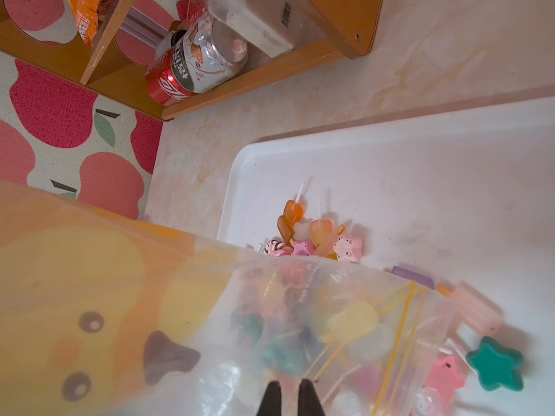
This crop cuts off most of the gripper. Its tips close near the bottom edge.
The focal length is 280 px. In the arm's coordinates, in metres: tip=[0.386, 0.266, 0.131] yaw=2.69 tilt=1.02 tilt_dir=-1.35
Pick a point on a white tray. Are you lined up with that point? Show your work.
White tray: pixel (525, 198)
Where the gripper would land if lowered straight down: (417, 364)
Gap right in the image ≈ 0.065 m
Gap up in the image ≈ 0.084 m
Image right, in the arm's axes = (cos(yaw), sin(yaw)) = (cos(2.69), sin(2.69)) = (-0.900, 0.436)
Image up, in the arm's axes = (-sin(yaw), cos(yaw)) = (-0.436, -0.900)
Move = gap right · image right + gap up · image up = 0.065 · (-0.900, 0.436) + 0.084 · (-0.436, -0.900) = (-0.095, -0.047) m
Target = tip + move = (0.386, 0.266) + (-0.095, -0.047) = (0.291, 0.219) m
Distance to move = √((-0.095)² + (-0.047)²) = 0.106 m
Lined up (within 0.02 m)? 0.106 ≥ 0.02, so no
